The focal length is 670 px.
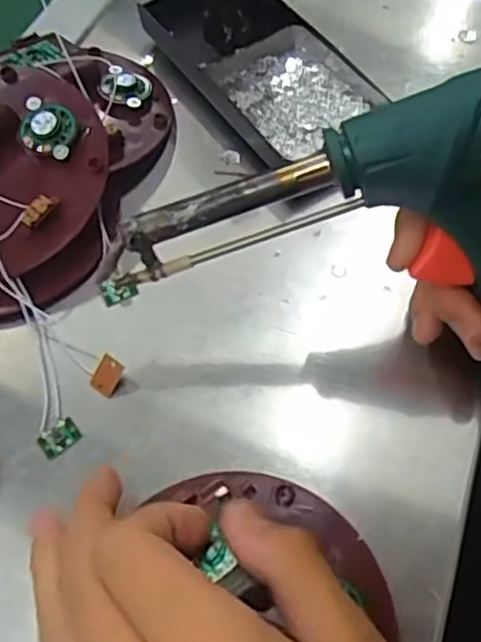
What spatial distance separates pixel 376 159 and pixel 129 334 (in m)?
0.160

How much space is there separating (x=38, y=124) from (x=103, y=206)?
52 mm

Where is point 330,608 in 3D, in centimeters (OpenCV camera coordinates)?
(2.9, 9.1, 22.3)

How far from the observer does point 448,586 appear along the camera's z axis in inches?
10.55

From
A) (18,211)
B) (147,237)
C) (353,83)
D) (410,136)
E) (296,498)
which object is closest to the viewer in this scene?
(410,136)

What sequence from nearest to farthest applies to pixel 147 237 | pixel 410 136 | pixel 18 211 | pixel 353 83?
pixel 410 136 → pixel 147 237 → pixel 18 211 → pixel 353 83

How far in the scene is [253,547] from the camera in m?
0.238

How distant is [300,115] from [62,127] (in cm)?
13.0

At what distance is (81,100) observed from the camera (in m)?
0.351

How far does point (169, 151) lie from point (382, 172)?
0.643ft

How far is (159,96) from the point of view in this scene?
0.397m

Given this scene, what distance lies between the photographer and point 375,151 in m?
0.228

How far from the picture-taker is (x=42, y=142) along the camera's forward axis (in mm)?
339

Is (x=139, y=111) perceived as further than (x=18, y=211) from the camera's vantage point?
Yes

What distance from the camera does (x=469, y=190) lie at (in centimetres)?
23.1

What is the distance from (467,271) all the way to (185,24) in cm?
26.7

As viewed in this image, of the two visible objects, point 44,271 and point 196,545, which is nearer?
point 196,545

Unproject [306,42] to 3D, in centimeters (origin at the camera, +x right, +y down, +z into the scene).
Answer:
(4.0, -17.1, 39.6)

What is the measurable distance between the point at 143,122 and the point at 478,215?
0.712ft

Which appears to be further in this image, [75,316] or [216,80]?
[216,80]

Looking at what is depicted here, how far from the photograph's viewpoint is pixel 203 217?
24.9cm

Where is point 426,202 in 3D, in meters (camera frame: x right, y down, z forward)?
(0.068, -0.043, 0.237)

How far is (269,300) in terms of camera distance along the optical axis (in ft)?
1.101
